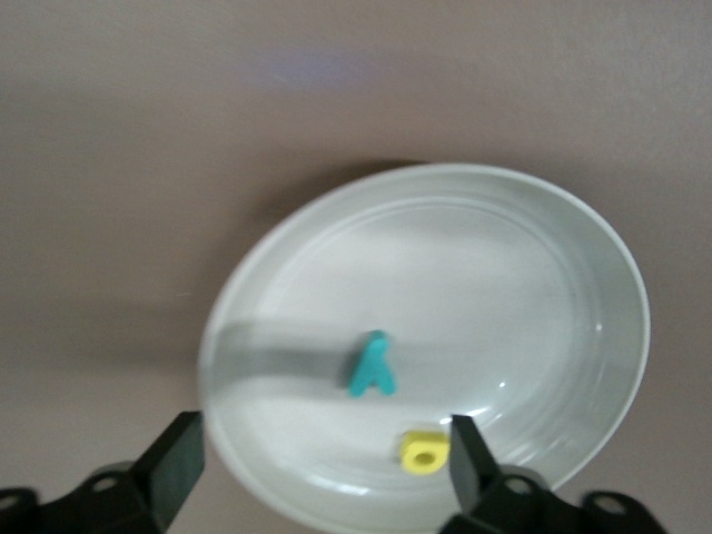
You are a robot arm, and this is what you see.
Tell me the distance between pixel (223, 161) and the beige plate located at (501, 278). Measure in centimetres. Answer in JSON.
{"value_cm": 13.0}

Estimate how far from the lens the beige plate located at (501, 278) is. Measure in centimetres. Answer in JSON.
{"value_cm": 19.5}

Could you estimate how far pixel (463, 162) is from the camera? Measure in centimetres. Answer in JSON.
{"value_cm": 17.9}

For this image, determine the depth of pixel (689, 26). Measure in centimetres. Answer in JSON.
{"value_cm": 16.6}

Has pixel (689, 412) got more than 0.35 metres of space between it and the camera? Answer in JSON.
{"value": false}

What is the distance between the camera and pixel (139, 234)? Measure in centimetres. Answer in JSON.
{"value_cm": 18.0}

